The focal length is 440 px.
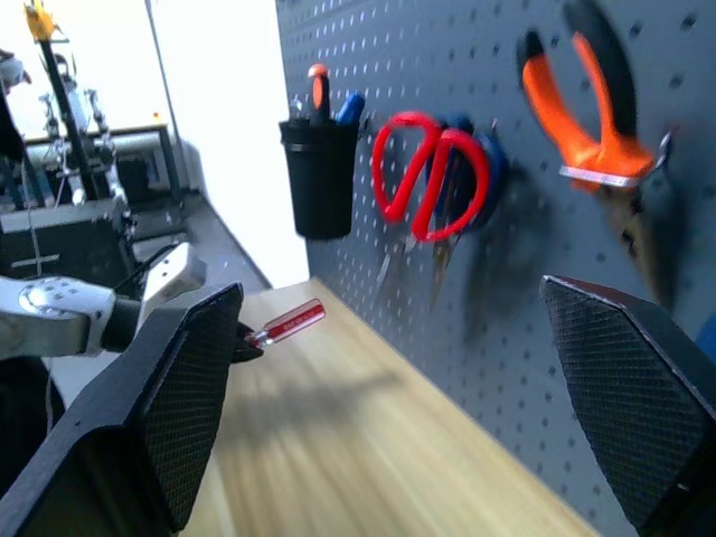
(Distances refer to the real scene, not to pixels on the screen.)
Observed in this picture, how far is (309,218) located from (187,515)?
419 mm

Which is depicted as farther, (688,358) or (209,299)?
(209,299)

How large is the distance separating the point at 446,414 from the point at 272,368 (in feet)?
0.736

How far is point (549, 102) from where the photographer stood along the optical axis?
0.224 metres

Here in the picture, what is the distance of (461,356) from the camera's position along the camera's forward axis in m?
0.421

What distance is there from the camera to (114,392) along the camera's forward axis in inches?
2.41

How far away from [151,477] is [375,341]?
0.540 m

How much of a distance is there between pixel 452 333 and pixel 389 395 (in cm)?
11.6

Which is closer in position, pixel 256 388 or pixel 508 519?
pixel 508 519

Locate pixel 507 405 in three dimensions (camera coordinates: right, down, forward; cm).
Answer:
(13.2, 11.8, 37.5)

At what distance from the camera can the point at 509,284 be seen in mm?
329

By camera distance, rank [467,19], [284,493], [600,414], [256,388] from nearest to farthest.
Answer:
1. [600,414]
2. [467,19]
3. [284,493]
4. [256,388]

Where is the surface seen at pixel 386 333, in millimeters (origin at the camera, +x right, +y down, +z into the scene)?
(45, 87, 576)

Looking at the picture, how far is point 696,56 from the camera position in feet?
0.621

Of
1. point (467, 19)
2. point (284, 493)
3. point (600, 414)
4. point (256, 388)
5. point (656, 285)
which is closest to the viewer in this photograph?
point (600, 414)

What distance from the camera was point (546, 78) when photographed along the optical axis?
8.79 inches

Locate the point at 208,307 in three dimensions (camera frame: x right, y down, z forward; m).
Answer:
(-0.027, 0.007, 0.082)

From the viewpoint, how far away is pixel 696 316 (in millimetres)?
214

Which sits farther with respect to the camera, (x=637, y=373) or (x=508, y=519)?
(x=508, y=519)

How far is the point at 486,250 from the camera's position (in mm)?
342

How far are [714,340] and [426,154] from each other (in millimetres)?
198

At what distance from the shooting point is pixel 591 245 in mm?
257

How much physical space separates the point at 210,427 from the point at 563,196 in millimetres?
250
